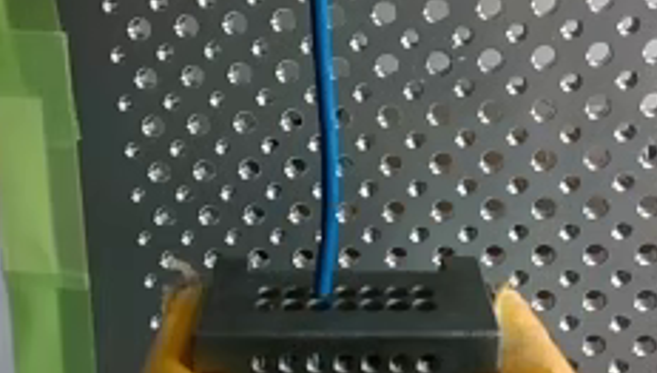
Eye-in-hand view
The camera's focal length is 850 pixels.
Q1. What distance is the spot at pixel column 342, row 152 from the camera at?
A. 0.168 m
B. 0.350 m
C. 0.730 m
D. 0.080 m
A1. B

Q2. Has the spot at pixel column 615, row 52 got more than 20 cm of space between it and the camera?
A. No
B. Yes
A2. B

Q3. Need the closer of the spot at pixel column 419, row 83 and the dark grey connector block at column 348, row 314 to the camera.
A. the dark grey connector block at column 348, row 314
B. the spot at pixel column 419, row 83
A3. A

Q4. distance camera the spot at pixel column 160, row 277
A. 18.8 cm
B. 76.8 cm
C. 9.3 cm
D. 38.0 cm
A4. D

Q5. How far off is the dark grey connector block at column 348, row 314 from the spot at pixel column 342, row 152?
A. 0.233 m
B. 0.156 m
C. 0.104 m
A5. A

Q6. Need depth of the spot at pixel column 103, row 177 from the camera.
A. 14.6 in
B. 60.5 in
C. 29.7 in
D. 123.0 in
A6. A

